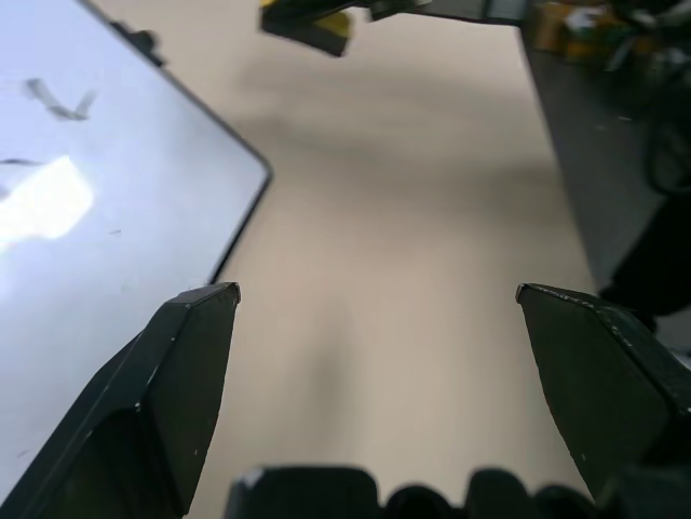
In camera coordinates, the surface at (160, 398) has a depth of 2.4 in.
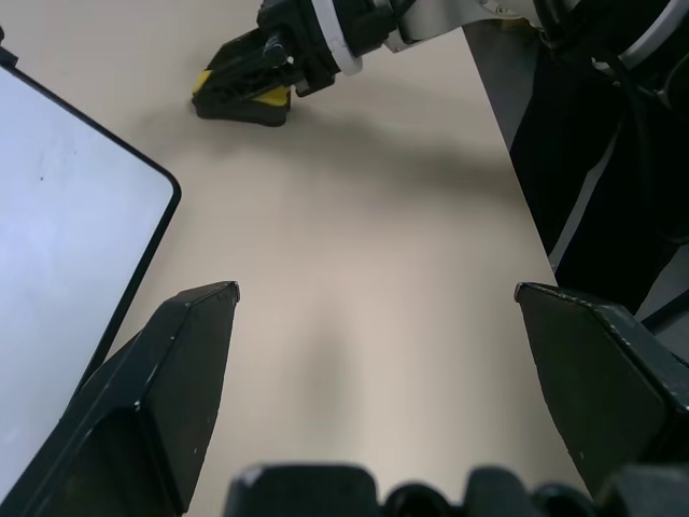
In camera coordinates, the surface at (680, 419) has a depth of 2.2 in.
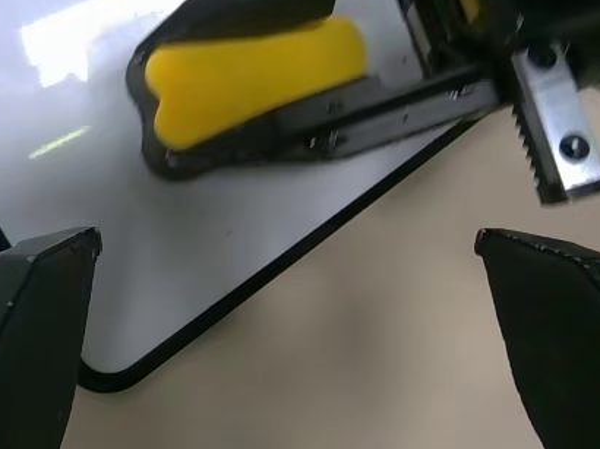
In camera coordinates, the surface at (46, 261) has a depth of 3.0 in.
